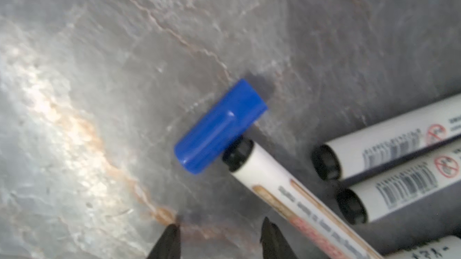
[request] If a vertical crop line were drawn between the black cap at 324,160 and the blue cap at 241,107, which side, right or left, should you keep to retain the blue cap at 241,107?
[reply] left
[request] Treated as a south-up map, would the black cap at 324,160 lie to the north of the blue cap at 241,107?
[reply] yes
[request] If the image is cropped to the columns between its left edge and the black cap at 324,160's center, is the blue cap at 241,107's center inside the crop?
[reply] yes
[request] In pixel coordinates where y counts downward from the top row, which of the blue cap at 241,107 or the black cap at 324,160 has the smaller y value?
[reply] the blue cap
